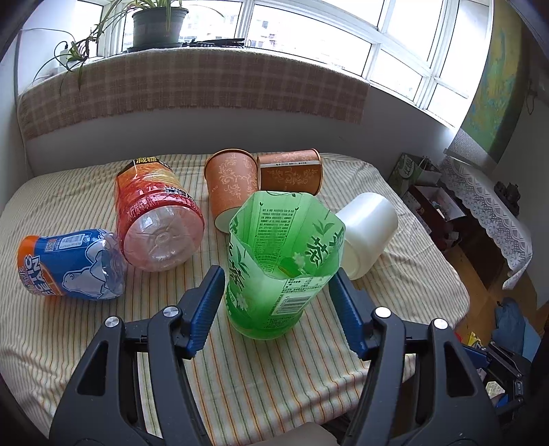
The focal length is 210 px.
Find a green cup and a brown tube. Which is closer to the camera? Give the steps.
Green cup: at (287, 240), depth ≈ 14.3 cm
Brown tube: at (229, 171), depth ≈ 22.9 cm
Depths: 14.3 < 22.9
Answer: green cup
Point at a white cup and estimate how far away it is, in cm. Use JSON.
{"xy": [370, 219], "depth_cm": 20.6}
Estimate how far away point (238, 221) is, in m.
0.113
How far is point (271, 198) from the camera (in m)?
0.128
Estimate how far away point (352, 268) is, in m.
0.198
